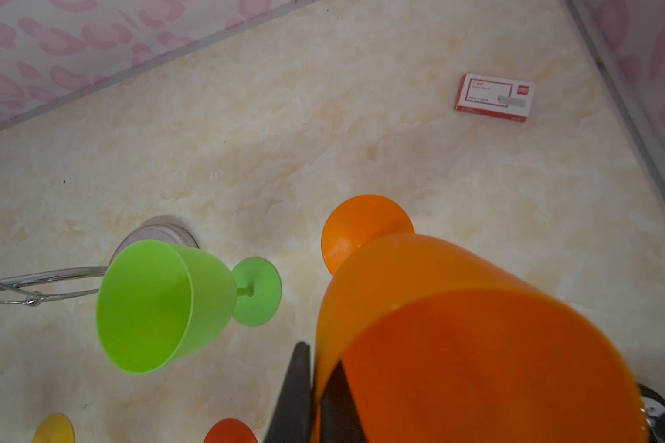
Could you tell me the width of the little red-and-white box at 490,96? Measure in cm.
4.3
